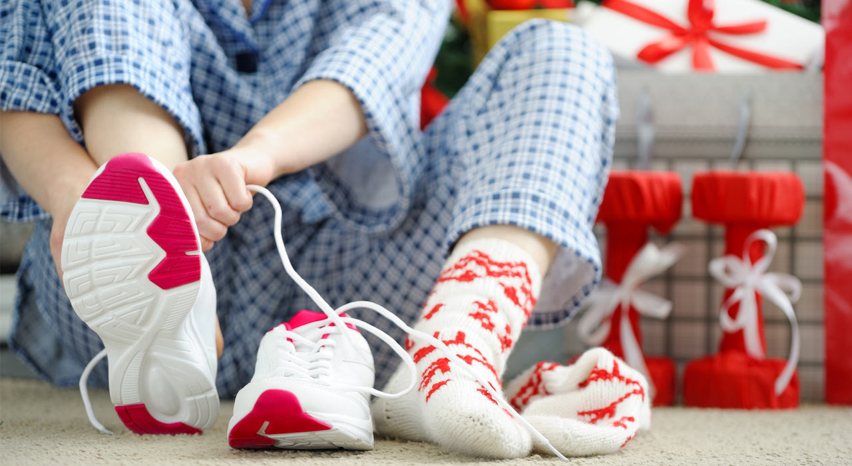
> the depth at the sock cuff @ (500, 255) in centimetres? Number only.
100.7
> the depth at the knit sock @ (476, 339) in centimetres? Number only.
94.3
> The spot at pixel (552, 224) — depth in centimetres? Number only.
103.2
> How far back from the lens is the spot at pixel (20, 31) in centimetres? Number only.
106.2
